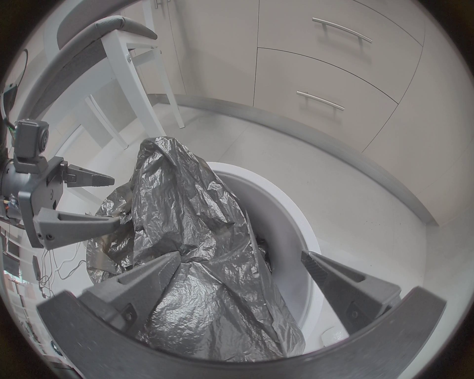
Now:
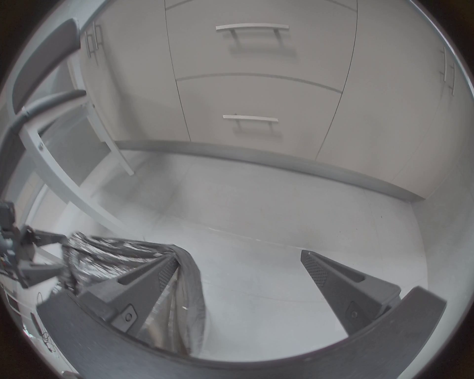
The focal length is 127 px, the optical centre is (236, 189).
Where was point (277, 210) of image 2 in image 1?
[321, 187]
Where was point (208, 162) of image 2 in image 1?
[262, 131]
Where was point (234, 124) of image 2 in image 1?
[303, 101]
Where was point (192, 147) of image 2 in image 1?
[249, 113]
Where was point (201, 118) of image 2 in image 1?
[272, 87]
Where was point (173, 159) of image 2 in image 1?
[227, 121]
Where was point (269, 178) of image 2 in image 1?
[317, 158]
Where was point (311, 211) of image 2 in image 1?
[348, 197]
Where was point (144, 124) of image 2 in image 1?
[206, 81]
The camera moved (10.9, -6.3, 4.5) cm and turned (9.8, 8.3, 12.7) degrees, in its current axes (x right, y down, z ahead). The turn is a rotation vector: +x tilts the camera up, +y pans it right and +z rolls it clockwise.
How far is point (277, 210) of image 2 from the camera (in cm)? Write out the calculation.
In image 1: (321, 187)
Lens distortion: too large to triangulate
Estimated depth: about 40.2 cm
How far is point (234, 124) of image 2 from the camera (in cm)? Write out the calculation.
In image 1: (303, 101)
Lens distortion: too large to triangulate
Estimated depth: about 37.0 cm
